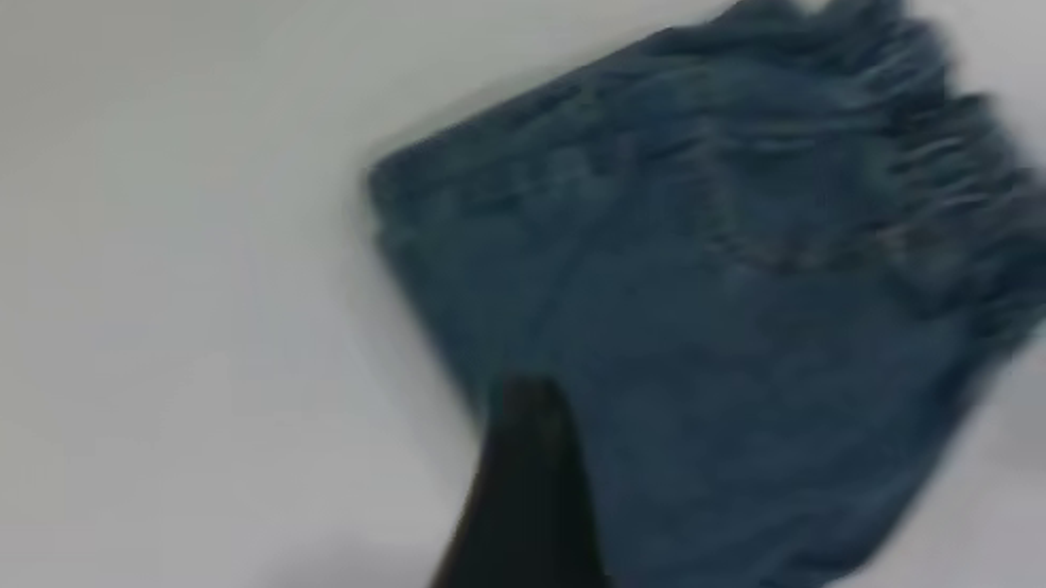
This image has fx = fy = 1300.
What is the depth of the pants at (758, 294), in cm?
55.4
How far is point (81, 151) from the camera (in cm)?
62.8
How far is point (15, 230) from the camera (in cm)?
61.7
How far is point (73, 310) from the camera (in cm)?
60.6
